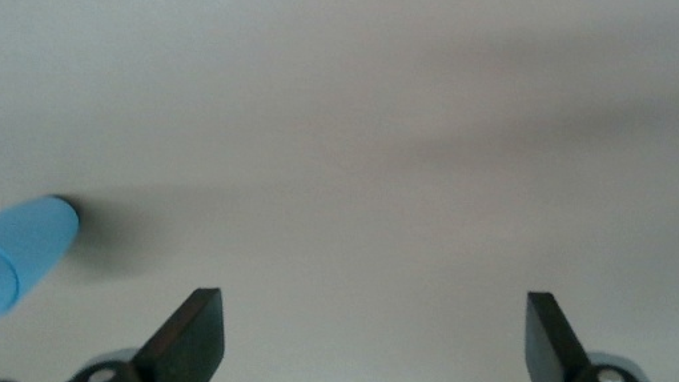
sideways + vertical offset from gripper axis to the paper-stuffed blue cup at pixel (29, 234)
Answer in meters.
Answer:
left by 0.324 meters and down by 0.077 meters
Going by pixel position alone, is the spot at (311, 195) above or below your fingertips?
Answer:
above
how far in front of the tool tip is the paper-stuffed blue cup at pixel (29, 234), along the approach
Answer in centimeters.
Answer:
~28.1 centimeters
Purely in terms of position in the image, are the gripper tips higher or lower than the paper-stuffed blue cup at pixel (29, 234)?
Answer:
lower
